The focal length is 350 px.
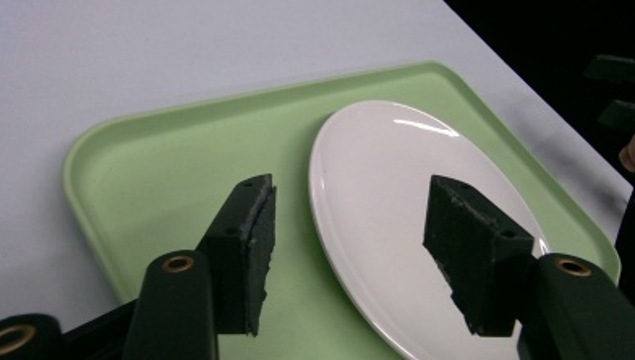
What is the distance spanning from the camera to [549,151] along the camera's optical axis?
43.3 cm

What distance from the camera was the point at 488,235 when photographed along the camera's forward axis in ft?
0.240

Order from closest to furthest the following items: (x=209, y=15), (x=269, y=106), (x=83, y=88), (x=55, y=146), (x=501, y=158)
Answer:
(x=55, y=146) → (x=83, y=88) → (x=269, y=106) → (x=209, y=15) → (x=501, y=158)

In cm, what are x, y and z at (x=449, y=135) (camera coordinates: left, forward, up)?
(-11.3, 29.9, 3.8)

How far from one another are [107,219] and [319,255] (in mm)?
104

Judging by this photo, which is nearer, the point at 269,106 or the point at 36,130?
the point at 36,130

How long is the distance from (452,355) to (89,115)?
0.230m

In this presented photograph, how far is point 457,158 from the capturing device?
0.970 feet

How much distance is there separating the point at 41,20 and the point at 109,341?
0.712 ft

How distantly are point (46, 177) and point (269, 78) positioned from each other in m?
0.157

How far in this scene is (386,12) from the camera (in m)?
0.440

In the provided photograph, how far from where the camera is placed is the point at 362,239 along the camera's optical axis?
0.705 ft

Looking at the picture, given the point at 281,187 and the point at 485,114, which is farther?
the point at 485,114

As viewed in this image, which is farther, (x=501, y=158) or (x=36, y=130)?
(x=501, y=158)

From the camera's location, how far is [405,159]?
0.278 m

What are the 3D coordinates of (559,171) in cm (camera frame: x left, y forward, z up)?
(-28.9, 41.4, 1.1)

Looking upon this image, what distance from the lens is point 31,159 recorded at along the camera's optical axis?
157mm

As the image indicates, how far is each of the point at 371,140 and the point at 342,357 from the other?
0.151 meters

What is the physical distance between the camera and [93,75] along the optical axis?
195 mm

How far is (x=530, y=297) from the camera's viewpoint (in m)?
0.069

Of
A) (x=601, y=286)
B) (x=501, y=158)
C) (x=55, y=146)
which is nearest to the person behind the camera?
(x=601, y=286)

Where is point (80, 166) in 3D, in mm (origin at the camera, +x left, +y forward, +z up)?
(102, 152, 6)

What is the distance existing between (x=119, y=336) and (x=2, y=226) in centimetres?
11.7
